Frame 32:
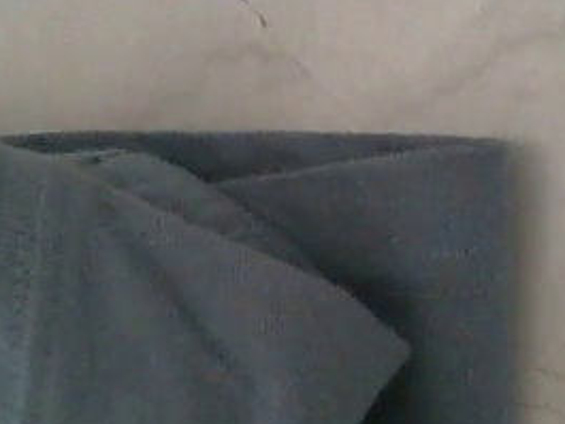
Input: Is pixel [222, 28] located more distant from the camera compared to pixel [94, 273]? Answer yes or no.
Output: yes
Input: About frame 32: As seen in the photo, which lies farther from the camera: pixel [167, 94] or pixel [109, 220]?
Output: Pixel [167, 94] is more distant.
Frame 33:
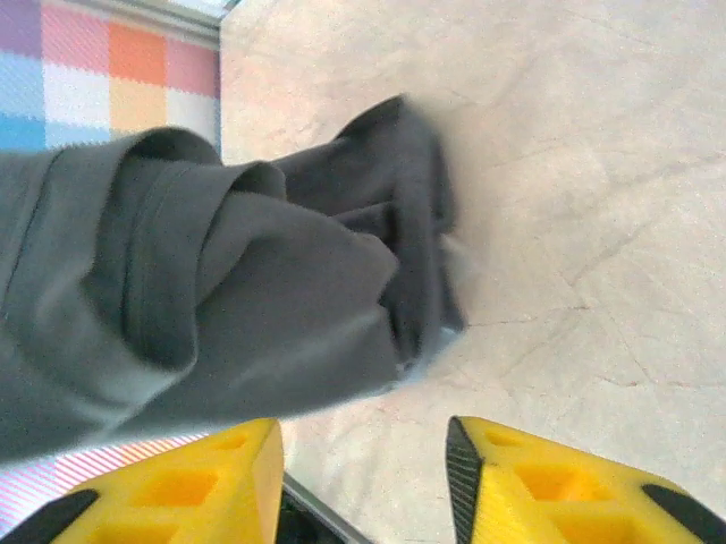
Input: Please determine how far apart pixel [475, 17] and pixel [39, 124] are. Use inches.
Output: It's about 25.4 inches.
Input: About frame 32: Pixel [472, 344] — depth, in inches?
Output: Roughly 5.5 inches from the viewpoint.
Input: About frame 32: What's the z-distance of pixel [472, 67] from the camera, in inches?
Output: Around 5.5 inches.
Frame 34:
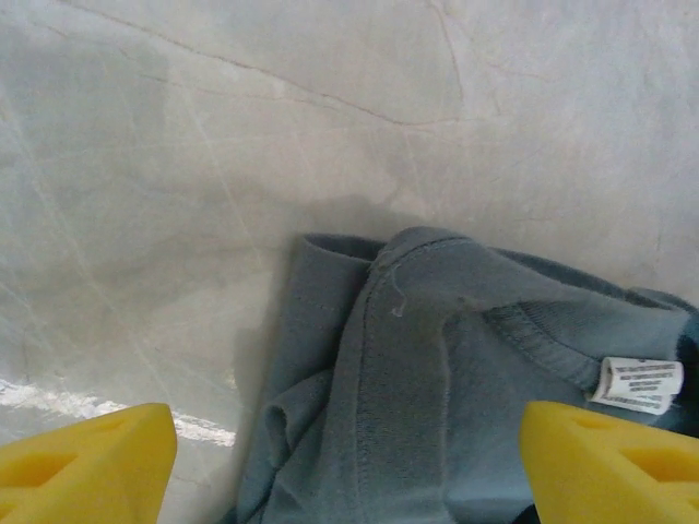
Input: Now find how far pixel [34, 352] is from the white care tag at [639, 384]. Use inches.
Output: Roughly 6.6 inches.
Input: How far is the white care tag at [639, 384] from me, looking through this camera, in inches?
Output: It's about 5.1 inches away.
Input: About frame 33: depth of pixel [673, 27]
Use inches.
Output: Around 9.8 inches.
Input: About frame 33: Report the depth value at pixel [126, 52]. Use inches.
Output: 28.6 inches, roughly.
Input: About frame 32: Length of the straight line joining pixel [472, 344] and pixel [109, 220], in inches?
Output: 2.5 inches or so.
